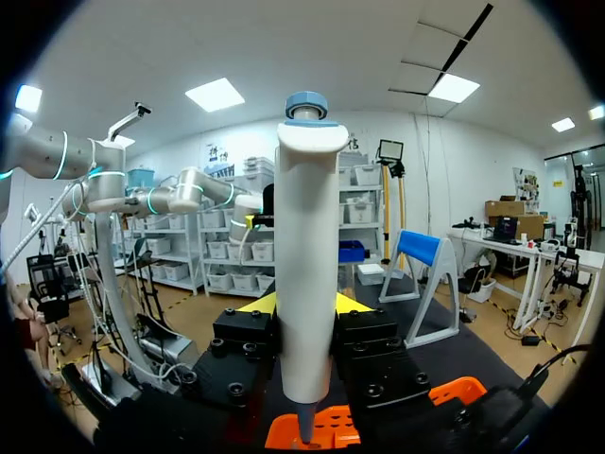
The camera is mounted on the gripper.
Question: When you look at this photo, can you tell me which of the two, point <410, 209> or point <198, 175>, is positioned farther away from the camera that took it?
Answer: point <410, 209>

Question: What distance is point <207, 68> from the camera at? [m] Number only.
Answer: 1.42

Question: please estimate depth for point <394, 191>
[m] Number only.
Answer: 2.55

